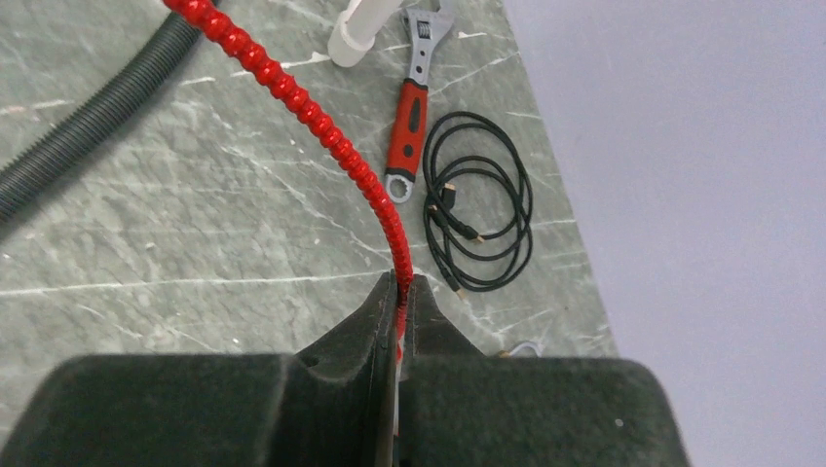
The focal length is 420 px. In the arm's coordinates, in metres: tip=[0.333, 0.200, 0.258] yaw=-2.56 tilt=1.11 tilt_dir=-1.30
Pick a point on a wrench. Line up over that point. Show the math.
Wrench: at (429, 24)
Spot straight below the gripper: (259, 289)
Error right in the image ≈ 0.159 m
Error up in the image ≈ 0.295 m
Image right, in the arm's axes = (cos(yaw), sin(yaw)) = (cos(-2.56), sin(-2.56)) = (-0.836, -0.549)
Image up, in the arm's axes = (-sin(yaw), cos(yaw)) = (0.549, -0.836)
Move = error right * image right + error up * image up = 0.159 * (-0.836, -0.549) + 0.295 * (0.549, -0.836) = (0.029, -0.334) m
Target = tip + move = (0.333, 0.200) + (0.029, -0.334) = (0.362, -0.134) m
Length of the move = sqrt(0.029^2 + (-0.334)^2) = 0.335 m
Lined up before the move (within 0.02 m)? 0.335 >= 0.02, so no
